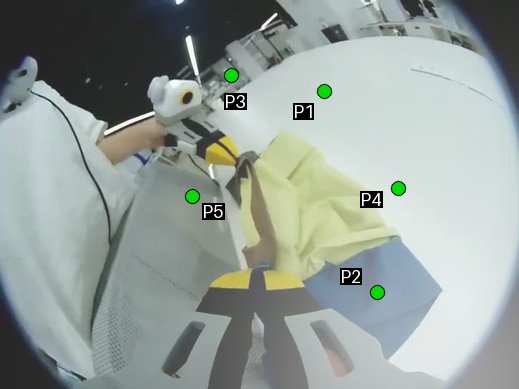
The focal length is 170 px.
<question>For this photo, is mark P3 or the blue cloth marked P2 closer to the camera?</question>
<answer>the blue cloth marked P2</answer>
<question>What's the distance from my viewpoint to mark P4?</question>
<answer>136 mm</answer>
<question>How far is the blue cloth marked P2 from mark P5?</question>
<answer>356 mm</answer>
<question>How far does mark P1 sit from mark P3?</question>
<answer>5783 mm</answer>
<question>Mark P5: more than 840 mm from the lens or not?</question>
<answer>no</answer>
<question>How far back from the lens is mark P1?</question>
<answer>376 mm</answer>
